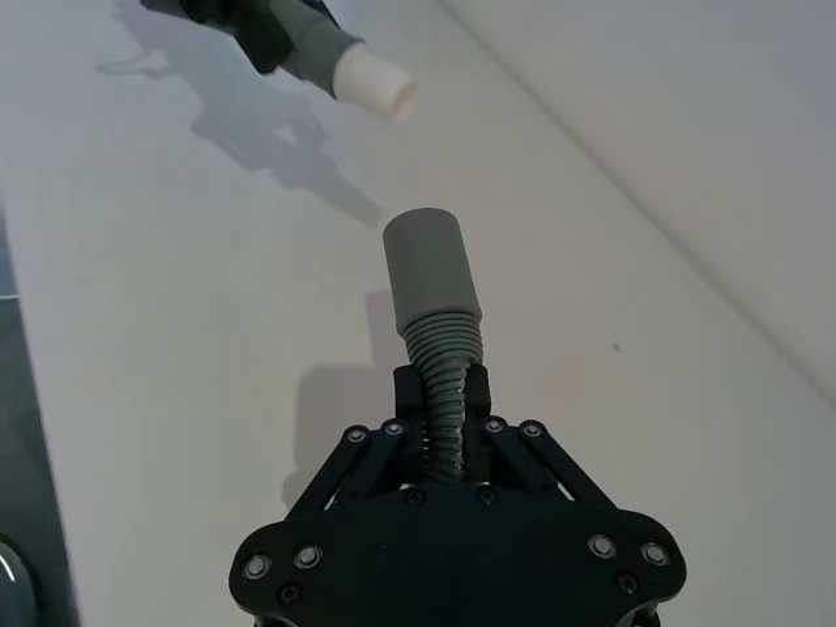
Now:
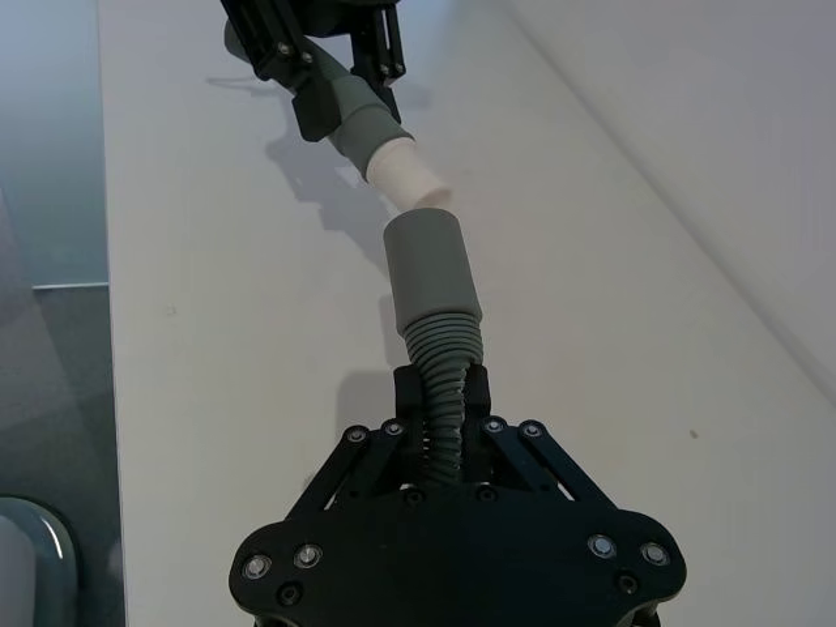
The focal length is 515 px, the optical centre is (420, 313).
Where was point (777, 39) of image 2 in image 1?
out of view
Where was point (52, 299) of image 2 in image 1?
out of view
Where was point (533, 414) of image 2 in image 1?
hidden
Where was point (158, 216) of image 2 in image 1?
[67, 200]
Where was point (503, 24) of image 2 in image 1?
out of view
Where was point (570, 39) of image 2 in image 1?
out of view
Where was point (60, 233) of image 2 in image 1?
out of view
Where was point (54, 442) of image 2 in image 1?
out of view
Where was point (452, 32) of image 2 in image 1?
out of view
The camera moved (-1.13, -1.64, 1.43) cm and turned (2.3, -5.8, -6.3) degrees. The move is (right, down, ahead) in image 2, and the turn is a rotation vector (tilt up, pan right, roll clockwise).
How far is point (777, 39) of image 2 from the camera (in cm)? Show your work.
Same point in image 1: out of view, so can't triangulate
Estimated depth ≈ 41.1 cm
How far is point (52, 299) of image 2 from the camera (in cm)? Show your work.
Same point in image 1: out of view, so can't triangulate
Estimated depth ≈ 124.3 cm
